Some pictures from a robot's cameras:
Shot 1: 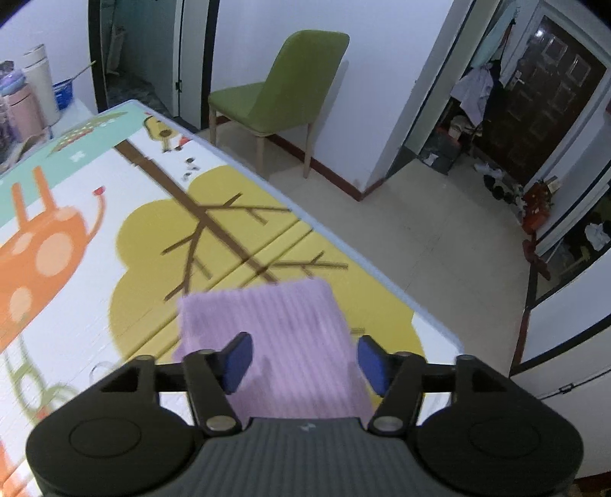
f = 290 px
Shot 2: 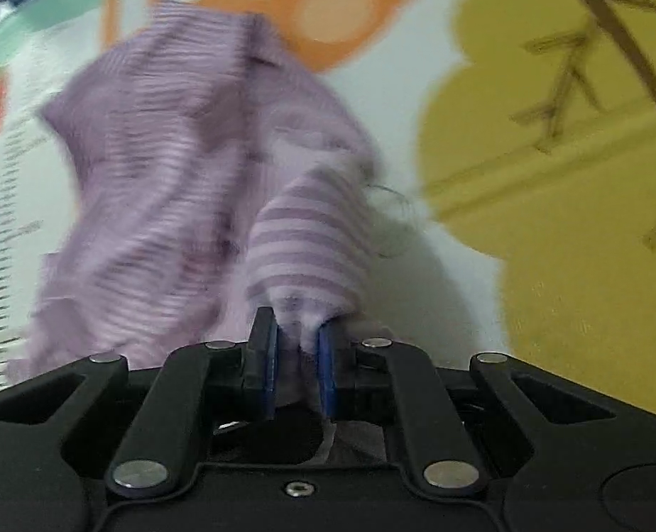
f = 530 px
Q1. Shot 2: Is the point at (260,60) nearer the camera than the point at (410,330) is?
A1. No.

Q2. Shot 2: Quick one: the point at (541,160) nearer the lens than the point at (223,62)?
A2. Yes.

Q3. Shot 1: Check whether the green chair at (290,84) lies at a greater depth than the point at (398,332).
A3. Yes.

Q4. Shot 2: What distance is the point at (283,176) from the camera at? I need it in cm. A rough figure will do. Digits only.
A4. 37

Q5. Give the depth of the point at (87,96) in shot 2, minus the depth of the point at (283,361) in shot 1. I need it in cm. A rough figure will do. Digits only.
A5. 20

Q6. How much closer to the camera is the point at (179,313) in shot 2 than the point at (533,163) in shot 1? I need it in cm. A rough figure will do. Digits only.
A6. 179

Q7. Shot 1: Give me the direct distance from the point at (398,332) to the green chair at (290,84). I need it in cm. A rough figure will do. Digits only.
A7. 102

